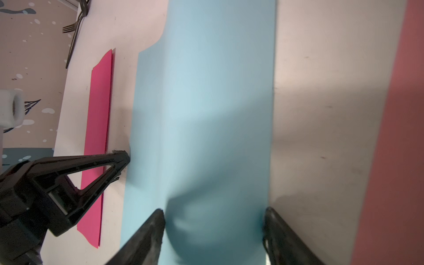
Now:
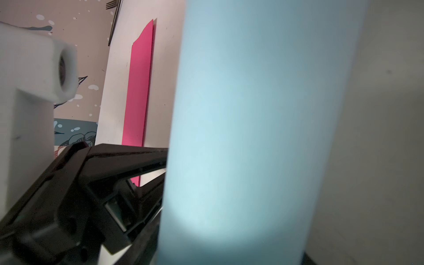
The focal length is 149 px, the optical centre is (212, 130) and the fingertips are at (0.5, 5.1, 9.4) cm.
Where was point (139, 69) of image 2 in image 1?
[99, 93]
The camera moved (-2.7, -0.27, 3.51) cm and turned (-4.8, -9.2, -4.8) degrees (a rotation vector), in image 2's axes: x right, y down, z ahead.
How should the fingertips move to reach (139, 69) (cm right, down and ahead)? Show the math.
In image 1: (99, 93)
Lens distortion: small
Corrected for the turn = (99, 93) rotated by (4.8, 9.2, 4.8) degrees = (134, 76)
Shift in y = 76 - 69 = 7 px, too small to triangulate
Depth by eye ≈ 26.5 cm
Right of the camera ≈ -13.1 cm
Down from the camera ≈ -10.2 cm
Offset = (right, down, depth) - fingertips = (-13.1, -10.2, 26.5) - (0.5, 5.1, 9.4) = (-13.6, -15.3, 17.1) cm
Between the fingers? no
